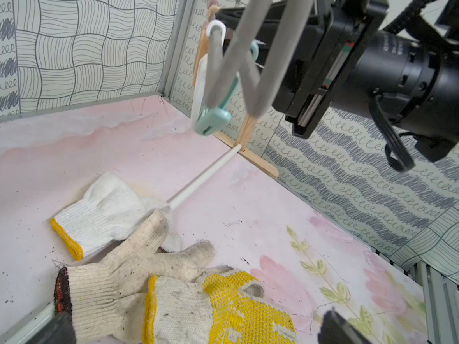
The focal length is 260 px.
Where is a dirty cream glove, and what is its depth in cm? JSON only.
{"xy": [101, 219], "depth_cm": 32.6}
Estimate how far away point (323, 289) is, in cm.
40.2
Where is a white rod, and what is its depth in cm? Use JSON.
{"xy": [192, 186], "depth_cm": 46.7}
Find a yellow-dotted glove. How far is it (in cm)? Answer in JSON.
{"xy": [213, 315], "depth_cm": 27.2}
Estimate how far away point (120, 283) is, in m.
0.277
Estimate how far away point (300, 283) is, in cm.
39.6
